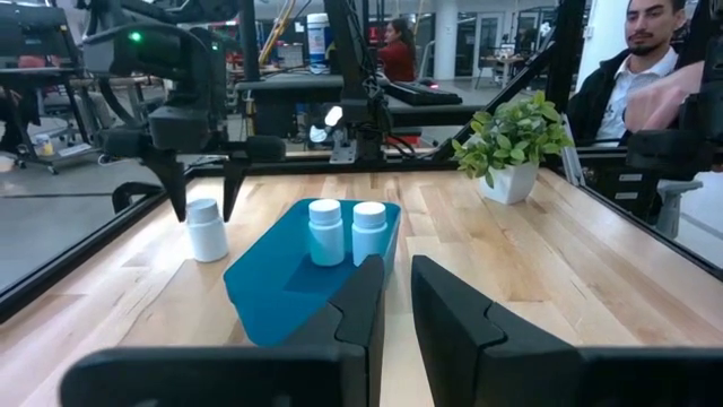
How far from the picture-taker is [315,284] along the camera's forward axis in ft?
1.345

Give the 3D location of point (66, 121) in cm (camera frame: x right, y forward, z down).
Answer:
(-286.6, 347.1, -82.5)

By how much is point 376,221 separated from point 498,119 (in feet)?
1.009

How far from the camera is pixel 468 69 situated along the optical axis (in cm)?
392.1

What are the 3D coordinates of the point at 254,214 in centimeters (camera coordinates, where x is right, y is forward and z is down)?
(-18.0, 59.8, 1.1)

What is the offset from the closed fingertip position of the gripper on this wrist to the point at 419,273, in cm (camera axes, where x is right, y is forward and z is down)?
(0.4, -1.6, -0.2)

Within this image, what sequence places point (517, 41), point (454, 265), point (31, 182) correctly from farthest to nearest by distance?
point (517, 41) → point (31, 182) → point (454, 265)

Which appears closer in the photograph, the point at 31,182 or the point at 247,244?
the point at 247,244

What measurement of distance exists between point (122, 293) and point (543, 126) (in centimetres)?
60.0

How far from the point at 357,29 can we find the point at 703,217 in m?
2.630

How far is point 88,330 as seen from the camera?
0.360 metres

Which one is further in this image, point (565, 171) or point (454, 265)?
point (565, 171)

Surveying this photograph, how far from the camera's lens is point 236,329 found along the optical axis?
35.7cm

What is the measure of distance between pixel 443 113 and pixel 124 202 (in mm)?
678

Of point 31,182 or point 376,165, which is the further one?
point 31,182

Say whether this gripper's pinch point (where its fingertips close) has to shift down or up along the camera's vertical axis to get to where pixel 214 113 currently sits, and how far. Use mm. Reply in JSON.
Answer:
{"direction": "up", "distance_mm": 114}

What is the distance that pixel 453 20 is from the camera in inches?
145.97

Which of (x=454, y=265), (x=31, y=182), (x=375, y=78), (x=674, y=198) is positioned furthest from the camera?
(x=31, y=182)

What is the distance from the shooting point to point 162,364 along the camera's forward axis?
35 millimetres

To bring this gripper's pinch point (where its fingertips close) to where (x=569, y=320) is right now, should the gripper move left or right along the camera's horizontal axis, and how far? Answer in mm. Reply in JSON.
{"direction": "right", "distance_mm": 187}

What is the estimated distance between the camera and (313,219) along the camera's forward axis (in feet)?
1.335

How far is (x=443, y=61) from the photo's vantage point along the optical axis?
387.3cm

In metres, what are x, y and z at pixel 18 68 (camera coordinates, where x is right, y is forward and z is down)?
(-3.009, 3.154, -1.209)

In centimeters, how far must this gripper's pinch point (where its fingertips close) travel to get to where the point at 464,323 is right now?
4.5

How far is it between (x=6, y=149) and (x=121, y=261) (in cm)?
391.8

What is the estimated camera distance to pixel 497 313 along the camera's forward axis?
0.226ft

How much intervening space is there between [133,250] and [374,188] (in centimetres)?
39.2
